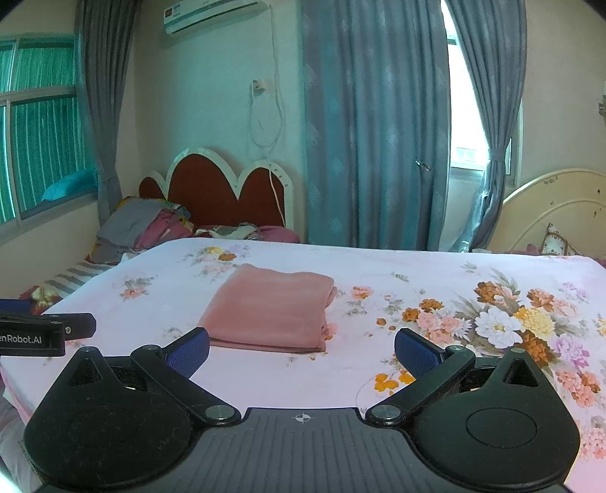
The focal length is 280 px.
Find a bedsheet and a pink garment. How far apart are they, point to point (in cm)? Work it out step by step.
Bedsheet: pixel (487, 303), depth ≈ 55.7 cm
Pink garment: pixel (261, 308), depth ≈ 55.7 cm
Offset in the image plane ≈ 51.7 cm
Depth offset = 55.7 − 55.7 = 0.0 cm
Distance = √(offset in the image plane² + depth offset²) = √(51.7² + 0.0²) = 51.7 cm
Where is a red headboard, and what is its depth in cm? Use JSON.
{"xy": [200, 182], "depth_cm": 190.1}
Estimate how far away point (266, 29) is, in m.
1.416
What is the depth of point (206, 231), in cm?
162.3
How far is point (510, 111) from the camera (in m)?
1.115
